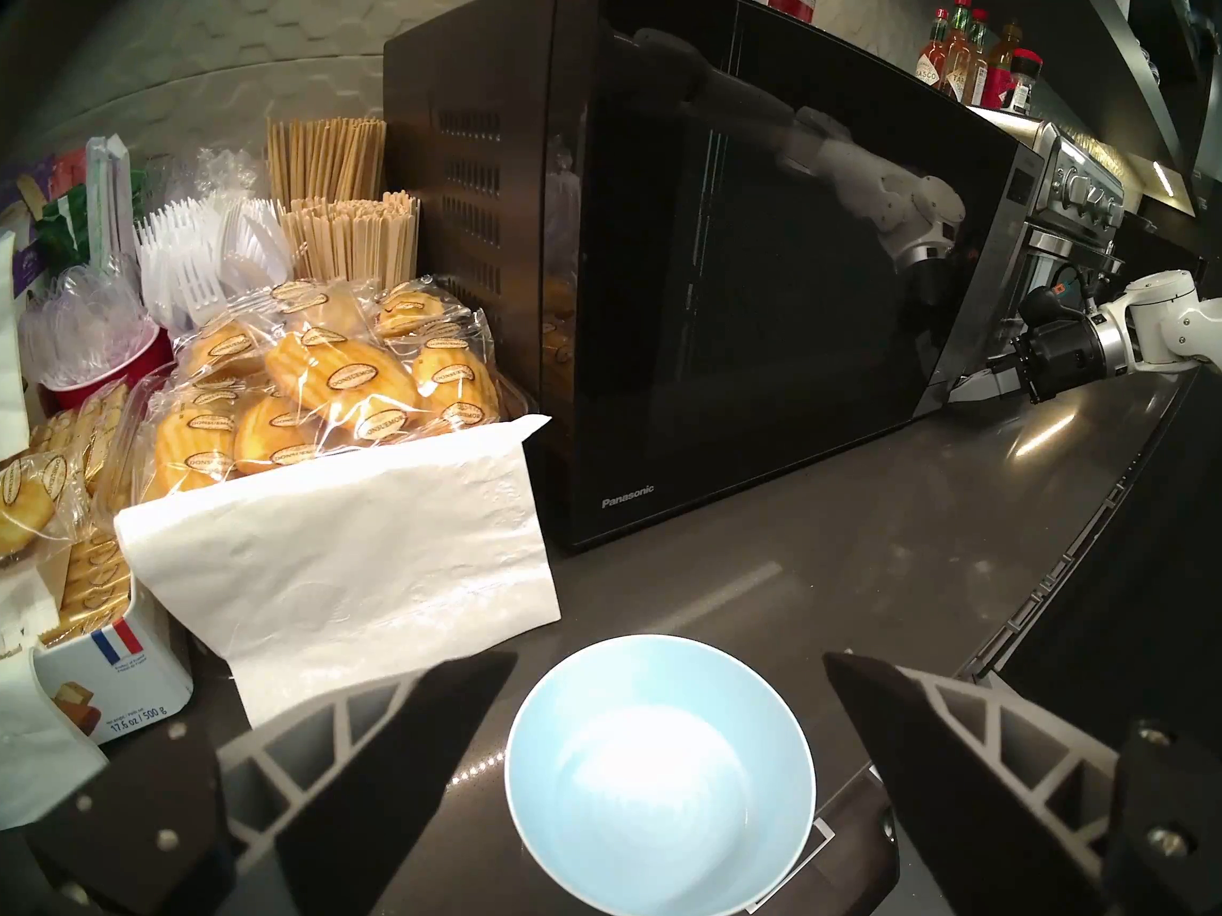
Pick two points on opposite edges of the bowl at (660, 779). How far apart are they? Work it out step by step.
Physical size ~ 11.9 cm
Edge pixels: (514, 720), (806, 841)
Size in pixels = sqrt((806 - 514)**2 + (841 - 720)**2) = 316 px
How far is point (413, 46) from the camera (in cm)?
29.5
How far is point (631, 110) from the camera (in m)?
0.19
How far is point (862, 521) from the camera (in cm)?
41.5
